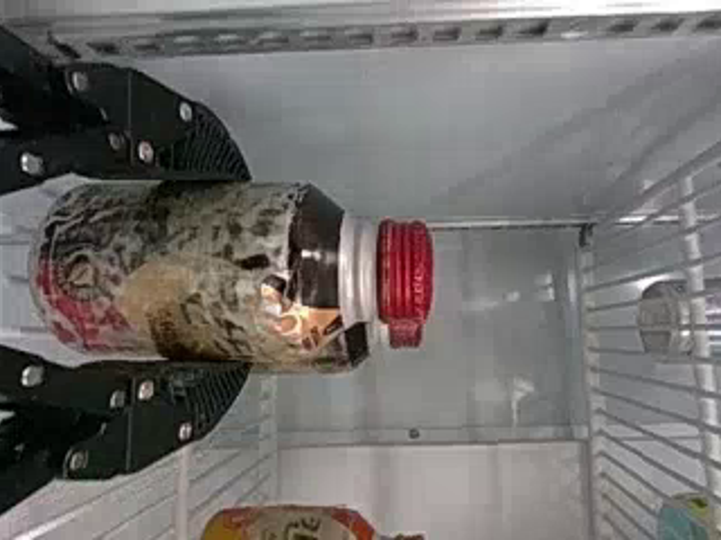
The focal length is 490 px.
(1) depth from camera for the red-capped bottle at column 199, row 277
Report lengths in centimetres.
Solution: Close to 15.5 centimetres.
(2) depth from camera for the point at column 679, row 430
Report lengths in centimetres.
Solution: Close to 40.8 centimetres.
(3) depth from camera for the point at column 95, row 466
Report lengths in centimetres.
Solution: Close to 12.1 centimetres.
